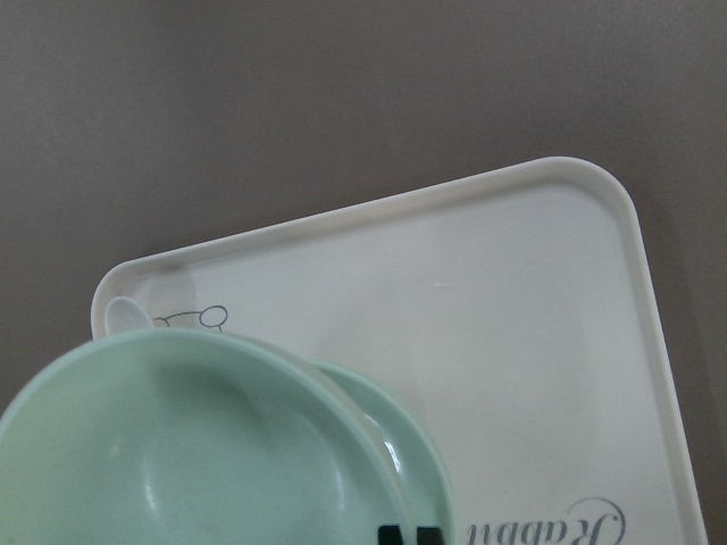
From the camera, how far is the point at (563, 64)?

0.250 m

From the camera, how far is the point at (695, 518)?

0.227 m

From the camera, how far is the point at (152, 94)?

0.328 m

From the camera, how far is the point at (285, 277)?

0.294 m

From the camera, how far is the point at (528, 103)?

0.255 m

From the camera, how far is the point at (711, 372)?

0.229 m

